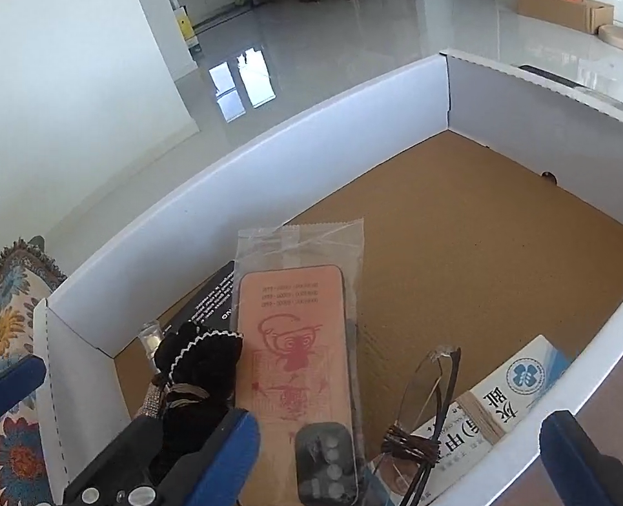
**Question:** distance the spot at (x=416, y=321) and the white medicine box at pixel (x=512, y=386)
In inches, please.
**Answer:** Around 3.6 inches

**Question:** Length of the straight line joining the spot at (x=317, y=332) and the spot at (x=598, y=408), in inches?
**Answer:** Around 7.9 inches

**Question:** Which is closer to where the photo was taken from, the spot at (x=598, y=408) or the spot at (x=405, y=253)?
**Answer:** The spot at (x=598, y=408)

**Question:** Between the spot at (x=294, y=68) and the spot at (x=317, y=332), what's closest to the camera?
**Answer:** The spot at (x=317, y=332)

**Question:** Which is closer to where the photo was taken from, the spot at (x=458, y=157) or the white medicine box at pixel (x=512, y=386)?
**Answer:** The white medicine box at pixel (x=512, y=386)

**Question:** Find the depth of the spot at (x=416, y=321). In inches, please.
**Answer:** Around 11.8 inches

